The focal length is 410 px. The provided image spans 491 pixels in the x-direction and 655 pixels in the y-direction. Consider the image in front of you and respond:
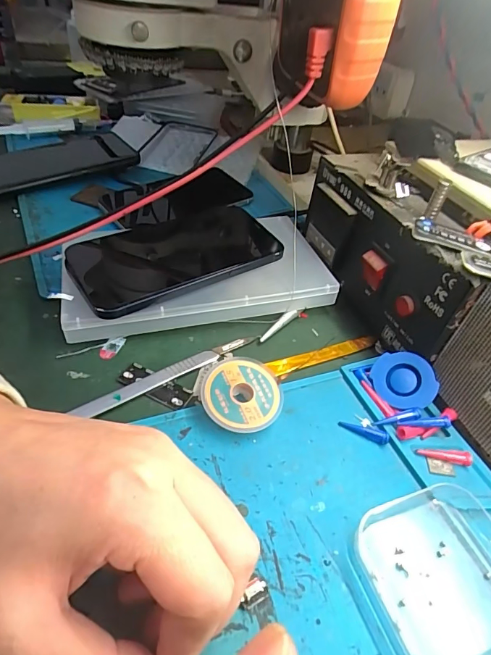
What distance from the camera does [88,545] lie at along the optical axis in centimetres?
12.1

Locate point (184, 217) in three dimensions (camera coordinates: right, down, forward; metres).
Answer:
(-0.064, -0.115, 0.429)

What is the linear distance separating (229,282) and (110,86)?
1.268 feet

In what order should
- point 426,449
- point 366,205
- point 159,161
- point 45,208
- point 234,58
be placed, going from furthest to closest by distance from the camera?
point 159,161 > point 45,208 > point 234,58 > point 366,205 > point 426,449

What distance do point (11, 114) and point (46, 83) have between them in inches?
3.59

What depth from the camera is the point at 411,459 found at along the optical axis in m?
0.224

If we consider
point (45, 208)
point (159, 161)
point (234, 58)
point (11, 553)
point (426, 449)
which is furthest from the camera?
point (159, 161)

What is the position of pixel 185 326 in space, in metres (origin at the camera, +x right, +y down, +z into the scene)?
(-0.040, -0.001, 0.277)

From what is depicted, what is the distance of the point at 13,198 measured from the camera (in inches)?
14.94

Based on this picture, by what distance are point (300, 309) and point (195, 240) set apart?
0.205 metres

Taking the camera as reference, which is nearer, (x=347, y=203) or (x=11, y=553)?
(x=11, y=553)

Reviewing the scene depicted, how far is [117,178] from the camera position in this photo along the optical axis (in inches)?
16.89

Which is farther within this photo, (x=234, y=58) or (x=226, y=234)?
(x=226, y=234)

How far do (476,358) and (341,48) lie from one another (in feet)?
0.609

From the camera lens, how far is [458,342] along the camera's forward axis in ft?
0.770

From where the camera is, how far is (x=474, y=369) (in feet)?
0.770

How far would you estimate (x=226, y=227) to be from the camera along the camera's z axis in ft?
1.492

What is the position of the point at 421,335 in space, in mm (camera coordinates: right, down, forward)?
(107, 5, 249)

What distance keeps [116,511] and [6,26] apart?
0.762 metres

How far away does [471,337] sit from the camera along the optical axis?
0.228 m

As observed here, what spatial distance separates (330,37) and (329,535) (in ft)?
0.842

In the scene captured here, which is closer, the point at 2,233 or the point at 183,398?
the point at 183,398

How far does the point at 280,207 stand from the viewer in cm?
40.8
